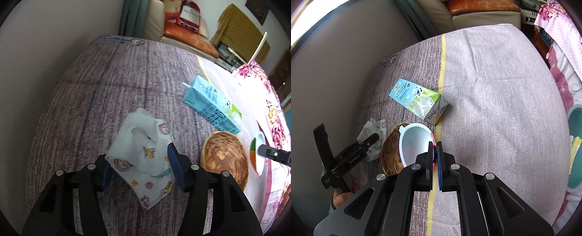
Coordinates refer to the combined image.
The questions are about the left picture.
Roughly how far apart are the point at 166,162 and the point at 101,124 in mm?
92

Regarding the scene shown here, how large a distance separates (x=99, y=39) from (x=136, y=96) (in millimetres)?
240

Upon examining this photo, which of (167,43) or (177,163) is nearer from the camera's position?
(177,163)

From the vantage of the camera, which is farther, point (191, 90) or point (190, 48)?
point (190, 48)

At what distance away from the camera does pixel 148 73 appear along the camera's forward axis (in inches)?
8.01

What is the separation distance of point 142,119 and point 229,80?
405 mm

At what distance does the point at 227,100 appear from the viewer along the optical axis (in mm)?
165

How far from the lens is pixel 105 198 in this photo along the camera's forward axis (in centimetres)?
9.6

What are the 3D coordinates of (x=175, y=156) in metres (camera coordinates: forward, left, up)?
(0.091, -0.029, -0.034)

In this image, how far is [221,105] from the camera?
6.07 inches

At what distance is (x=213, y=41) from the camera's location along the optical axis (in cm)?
108.2

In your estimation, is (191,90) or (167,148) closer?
(167,148)

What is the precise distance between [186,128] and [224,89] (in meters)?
0.220

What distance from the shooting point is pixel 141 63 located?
8.54 inches

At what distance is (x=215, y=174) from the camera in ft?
0.218

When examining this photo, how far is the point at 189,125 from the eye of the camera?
0.165m

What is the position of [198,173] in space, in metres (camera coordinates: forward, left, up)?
(0.066, -0.040, -0.040)
